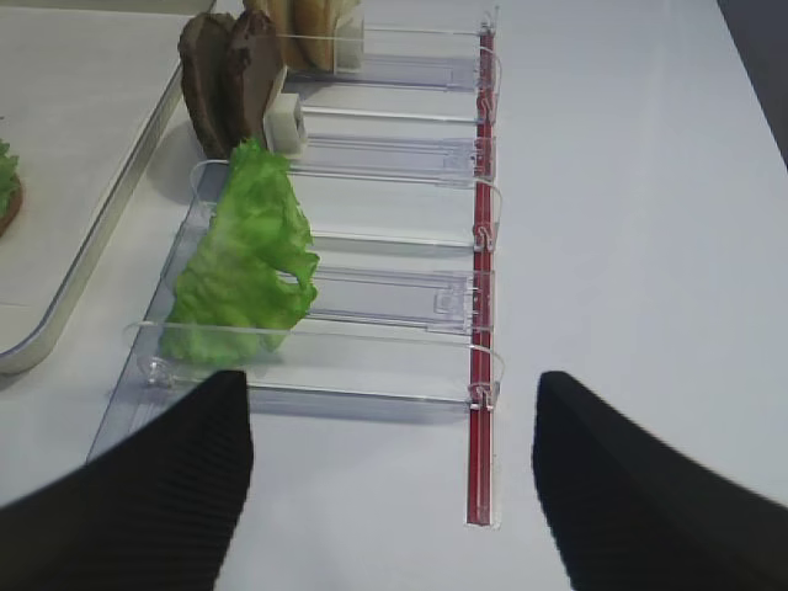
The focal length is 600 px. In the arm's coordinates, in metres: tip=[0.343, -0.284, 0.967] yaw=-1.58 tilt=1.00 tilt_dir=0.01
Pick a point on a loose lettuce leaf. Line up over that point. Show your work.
Loose lettuce leaf: pixel (248, 264)
Going straight down, the gripper lands at: (403, 561)
Offset right in the picture ≈ -0.073 m
Offset up in the picture ≈ 0.119 m
Picture right, in the arm's axes = (cos(yaw), sin(yaw)) = (cos(-1.58), sin(-1.58)) = (-0.009, -1.000)
Picture up, in the arm's axes = (-sin(yaw), cos(yaw)) = (1.000, -0.009)
Move = offset right * picture right + offset up * picture up = -0.073 * (-0.009, -1.000) + 0.119 * (1.000, -0.009) = (0.120, 0.072) m
Goal = tip + move = (0.343, -0.284) + (0.120, 0.072) = (0.463, -0.212) m
Length of the move = sqrt(0.120^2 + 0.072^2) = 0.140 m
Lined up to begin with (within 0.02 m)? 0.140 >= 0.02, so no
